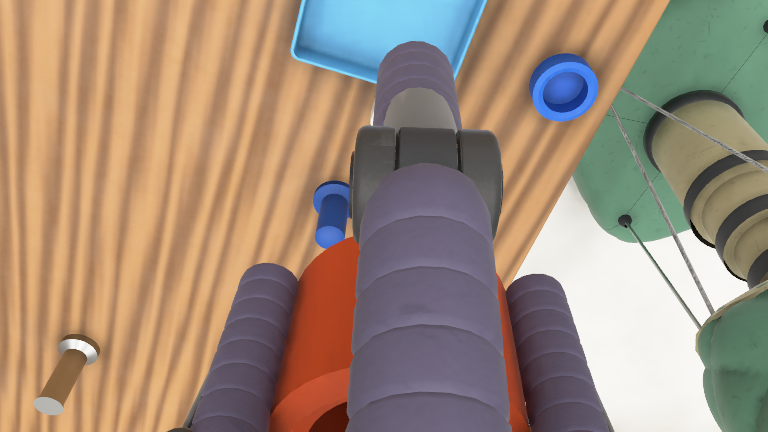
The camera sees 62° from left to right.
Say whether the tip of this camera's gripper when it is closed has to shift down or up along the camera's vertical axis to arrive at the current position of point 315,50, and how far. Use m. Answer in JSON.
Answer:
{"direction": "up", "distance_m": 0.142}

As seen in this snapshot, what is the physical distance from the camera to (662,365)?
186.7 centimetres

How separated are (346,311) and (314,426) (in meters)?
0.029

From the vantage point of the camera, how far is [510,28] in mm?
503

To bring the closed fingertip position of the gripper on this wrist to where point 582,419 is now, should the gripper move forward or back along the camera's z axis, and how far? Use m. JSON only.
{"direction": "back", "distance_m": 0.017}

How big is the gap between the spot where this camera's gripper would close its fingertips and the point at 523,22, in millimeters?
416

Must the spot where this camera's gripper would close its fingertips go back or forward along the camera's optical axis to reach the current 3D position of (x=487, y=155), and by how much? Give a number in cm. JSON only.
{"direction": "back", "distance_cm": 6.3}

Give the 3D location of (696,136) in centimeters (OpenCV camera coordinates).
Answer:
(52.0, -13.2, 106.1)

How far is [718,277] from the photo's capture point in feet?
5.461

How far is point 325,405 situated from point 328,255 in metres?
0.038

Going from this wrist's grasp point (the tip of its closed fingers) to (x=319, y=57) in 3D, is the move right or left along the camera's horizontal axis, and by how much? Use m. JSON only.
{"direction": "left", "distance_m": 0.056}

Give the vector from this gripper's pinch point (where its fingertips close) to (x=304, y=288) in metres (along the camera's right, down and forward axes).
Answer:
(-0.022, 0.007, 0.010)

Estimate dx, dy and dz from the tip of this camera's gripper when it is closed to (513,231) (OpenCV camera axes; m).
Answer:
(0.122, 0.007, 0.490)

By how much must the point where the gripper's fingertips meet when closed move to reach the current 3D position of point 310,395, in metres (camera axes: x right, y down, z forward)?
(-0.017, 0.023, -0.018)

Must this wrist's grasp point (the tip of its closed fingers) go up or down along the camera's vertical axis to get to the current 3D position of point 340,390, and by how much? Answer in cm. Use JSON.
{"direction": "down", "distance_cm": 2.2}

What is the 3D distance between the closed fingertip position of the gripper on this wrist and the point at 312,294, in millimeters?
21

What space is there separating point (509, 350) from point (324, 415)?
0.044 meters

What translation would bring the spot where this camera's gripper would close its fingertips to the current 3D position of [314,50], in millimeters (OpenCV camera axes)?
(-60, -142, 382)

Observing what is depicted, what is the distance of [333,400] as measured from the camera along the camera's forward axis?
11.1 cm

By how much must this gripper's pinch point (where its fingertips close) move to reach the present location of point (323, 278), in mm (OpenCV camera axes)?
(-17, 5, 5)
